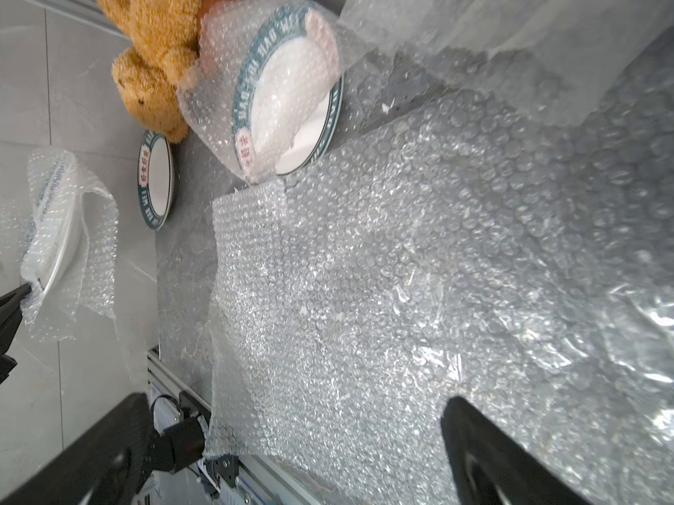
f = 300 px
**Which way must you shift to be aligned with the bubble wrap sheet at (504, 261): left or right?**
Right.

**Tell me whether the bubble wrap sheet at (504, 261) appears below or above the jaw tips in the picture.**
Above.

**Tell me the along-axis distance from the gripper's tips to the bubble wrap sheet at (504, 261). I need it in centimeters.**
10.5 cm.

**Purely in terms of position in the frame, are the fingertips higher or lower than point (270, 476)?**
Higher.

